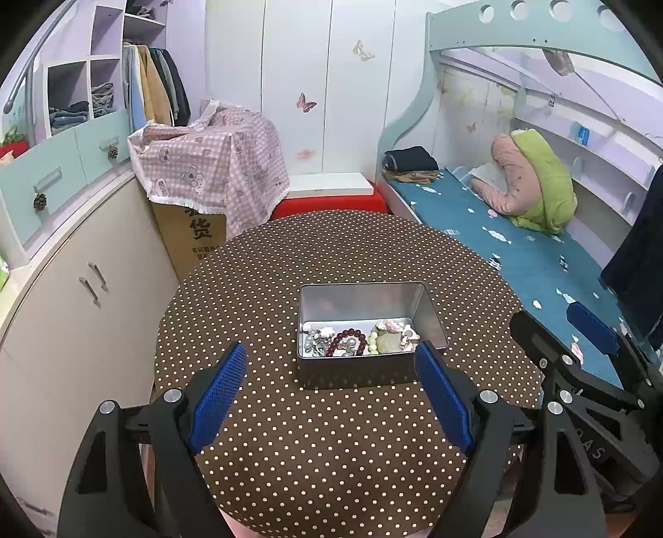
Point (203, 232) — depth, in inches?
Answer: Roughly 40.9 in.
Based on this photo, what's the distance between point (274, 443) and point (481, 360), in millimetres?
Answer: Around 267 mm.
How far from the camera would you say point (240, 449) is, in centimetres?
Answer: Looks like 20.2 cm.
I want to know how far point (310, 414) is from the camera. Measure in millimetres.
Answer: That's 239 mm.
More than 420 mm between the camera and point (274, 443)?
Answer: no
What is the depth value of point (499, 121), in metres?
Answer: 1.448 m from the camera.
